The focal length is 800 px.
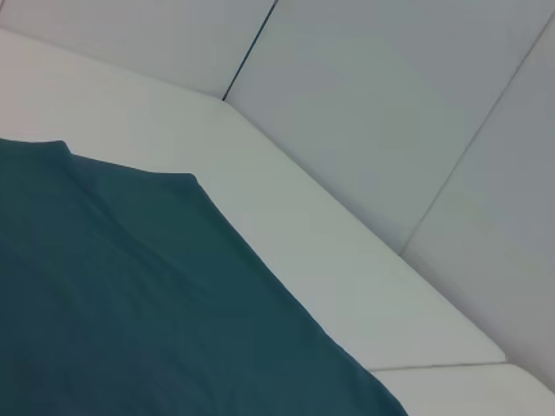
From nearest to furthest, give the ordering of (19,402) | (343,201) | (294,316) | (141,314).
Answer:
(19,402) → (141,314) → (294,316) → (343,201)

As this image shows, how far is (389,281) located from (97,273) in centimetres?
42.7

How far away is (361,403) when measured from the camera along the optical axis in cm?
60.0

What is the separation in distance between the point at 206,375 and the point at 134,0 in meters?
0.66

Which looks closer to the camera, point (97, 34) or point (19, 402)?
point (19, 402)

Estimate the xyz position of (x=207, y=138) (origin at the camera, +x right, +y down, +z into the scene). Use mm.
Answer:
(-90, -90, 1028)

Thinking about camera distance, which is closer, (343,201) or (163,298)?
(163,298)

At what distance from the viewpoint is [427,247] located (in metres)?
1.01

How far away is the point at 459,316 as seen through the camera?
939mm

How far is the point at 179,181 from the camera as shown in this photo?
0.80 m

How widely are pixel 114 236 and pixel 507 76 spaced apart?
55.5cm

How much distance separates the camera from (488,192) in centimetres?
96.3

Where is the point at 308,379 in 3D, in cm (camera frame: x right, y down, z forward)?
(2.3, 12.6, 59.3)

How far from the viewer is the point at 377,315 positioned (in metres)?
0.80

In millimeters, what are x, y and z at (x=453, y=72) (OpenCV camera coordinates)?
(223, -172, 1010)

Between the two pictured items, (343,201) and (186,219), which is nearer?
(186,219)

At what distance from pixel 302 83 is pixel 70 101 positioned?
398 millimetres

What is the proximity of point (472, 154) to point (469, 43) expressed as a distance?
0.465 feet

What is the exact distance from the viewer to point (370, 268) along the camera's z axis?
0.92 metres

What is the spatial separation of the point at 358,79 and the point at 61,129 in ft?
1.53

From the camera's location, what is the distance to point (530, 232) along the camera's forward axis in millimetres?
925

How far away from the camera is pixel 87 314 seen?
51.8 centimetres

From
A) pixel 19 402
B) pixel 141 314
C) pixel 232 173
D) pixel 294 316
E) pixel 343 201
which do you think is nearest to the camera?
pixel 19 402
